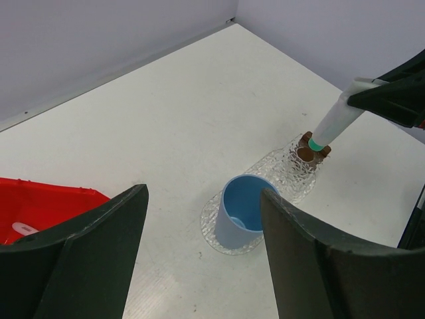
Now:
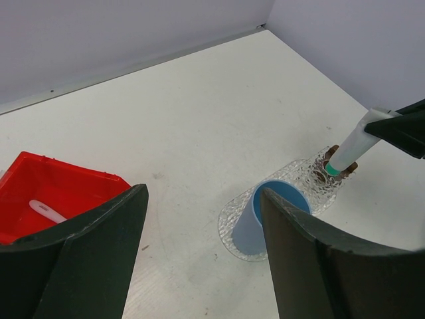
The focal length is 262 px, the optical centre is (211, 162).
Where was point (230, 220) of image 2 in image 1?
[211, 217]
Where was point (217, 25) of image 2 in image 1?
[184, 25]
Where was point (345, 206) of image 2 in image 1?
[325, 189]
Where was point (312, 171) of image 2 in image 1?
[288, 160]
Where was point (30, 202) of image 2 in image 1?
[13, 225]
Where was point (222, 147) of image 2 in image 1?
[198, 147]
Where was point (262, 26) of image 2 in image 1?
[232, 20]
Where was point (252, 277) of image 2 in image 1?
[237, 270]
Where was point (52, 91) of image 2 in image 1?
[26, 112]
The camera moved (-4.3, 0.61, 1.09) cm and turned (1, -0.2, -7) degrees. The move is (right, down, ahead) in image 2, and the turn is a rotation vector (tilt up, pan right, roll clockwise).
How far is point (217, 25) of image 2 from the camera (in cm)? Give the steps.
Match in image 1: (184, 25)
Lens distortion: small
Without the rotation = (184, 25) rotated by (-1, 0.2, 7) degrees = (202, 29)
Shift in x = 202 - 217 = -15 px
Pixels from centre = 202 - 211 = -9 px
Depth = (focal length × move right - pixels from centre × move ahead) / shift = (262 × (-4.3) - (-9) × 1.09) / (-15) = (-1126.6 - (-9.81)) / (-15) = -1116.79 / (-15) = 74.5 cm
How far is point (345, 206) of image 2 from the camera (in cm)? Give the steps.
Match in image 1: (325, 189)
Lens distortion: small
Without the rotation = (325, 189) rotated by (-1, 0.2, 7) degrees = (322, 207)
Shift in x = 322 - 345 = -23 px
Pixels from centre = 322 - 211 = 111 px
Depth = (focal length × move right - pixels from centre × move ahead) / shift = (262 × (-4.3) - 111 × 1.09) / (-23) = (-1126.6 - 120.99) / (-23) = -1247.59 / (-23) = 54.2 cm
